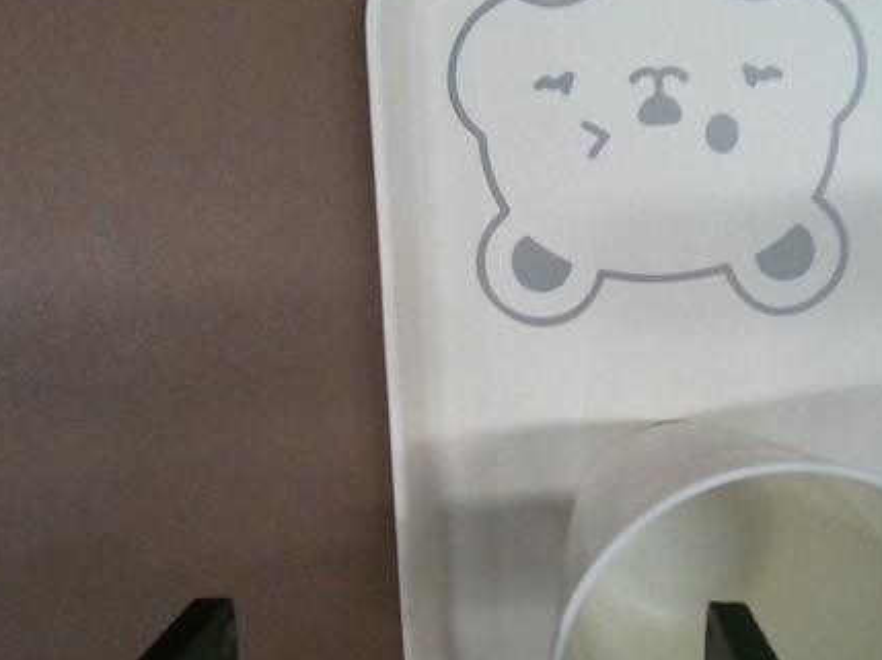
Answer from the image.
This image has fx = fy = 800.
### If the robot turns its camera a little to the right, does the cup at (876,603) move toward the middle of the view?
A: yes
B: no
A: yes

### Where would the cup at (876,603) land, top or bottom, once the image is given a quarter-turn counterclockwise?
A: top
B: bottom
A: top

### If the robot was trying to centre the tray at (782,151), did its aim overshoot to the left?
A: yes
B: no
A: yes

